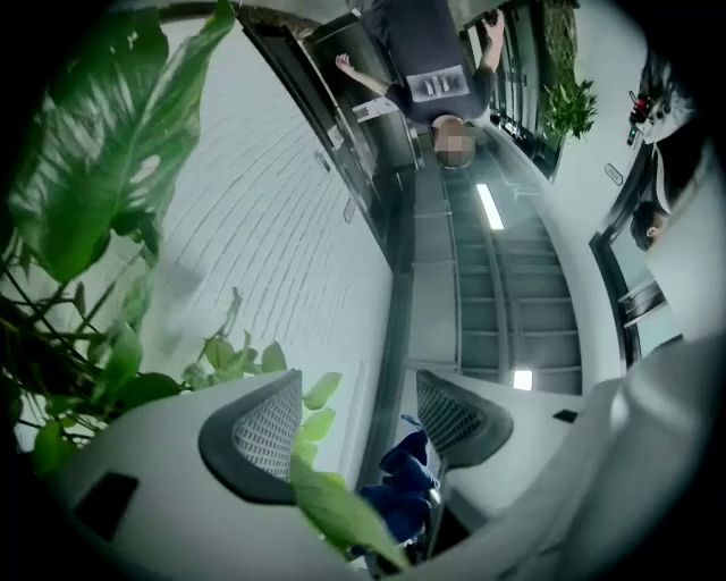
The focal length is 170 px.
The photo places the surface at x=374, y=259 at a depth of 2.04 m.
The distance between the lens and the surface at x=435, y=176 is 3.03 m.
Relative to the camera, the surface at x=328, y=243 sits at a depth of 1.25 m.
